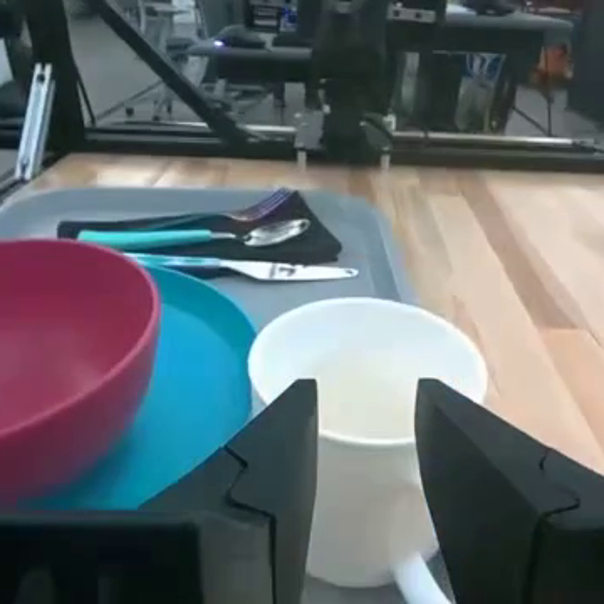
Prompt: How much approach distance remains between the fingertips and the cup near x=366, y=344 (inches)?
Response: 4.7 inches

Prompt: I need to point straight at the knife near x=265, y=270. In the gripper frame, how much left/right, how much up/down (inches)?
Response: left: 2.0 inches / down: 2.9 inches

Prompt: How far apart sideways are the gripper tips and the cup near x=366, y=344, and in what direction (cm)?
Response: right: 1.2 centimetres

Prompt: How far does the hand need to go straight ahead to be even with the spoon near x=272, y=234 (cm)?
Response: 38.1 centimetres

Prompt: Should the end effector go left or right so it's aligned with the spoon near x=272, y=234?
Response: left

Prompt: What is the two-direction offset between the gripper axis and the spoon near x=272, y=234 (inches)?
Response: left: 1.9 inches / down: 2.2 inches

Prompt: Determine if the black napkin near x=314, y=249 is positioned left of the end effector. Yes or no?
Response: yes

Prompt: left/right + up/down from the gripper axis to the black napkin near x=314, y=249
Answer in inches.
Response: left: 0.4 inches / down: 2.5 inches

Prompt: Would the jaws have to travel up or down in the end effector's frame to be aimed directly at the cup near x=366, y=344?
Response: down

